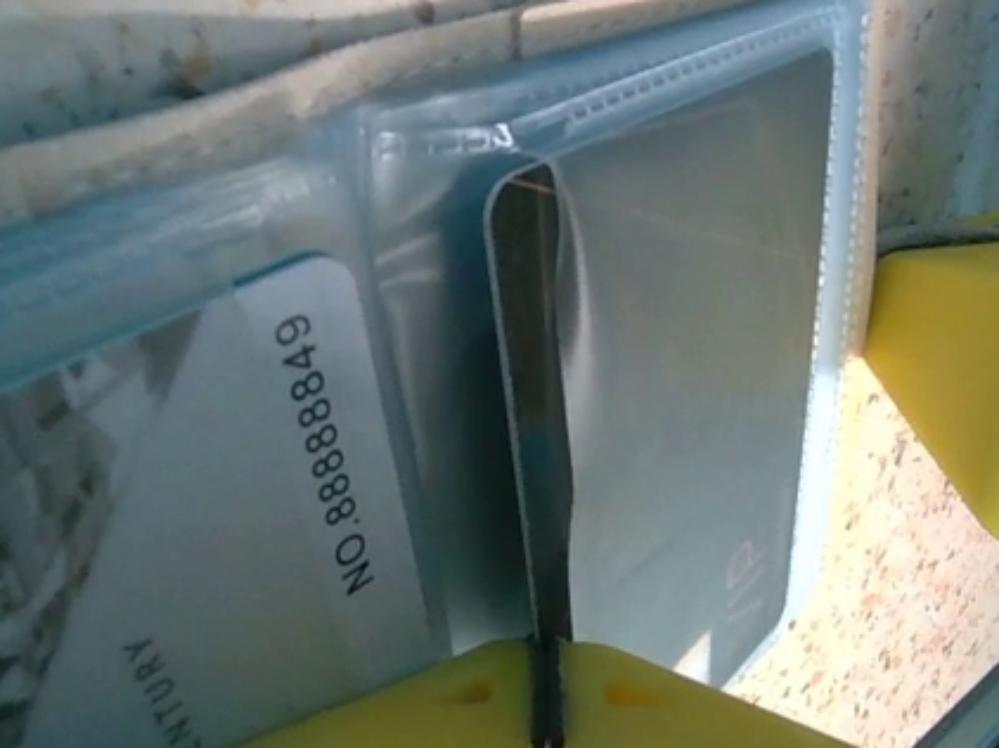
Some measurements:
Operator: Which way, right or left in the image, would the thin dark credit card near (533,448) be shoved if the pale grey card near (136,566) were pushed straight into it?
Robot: right
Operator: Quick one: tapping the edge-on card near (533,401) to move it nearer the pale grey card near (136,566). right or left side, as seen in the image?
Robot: right
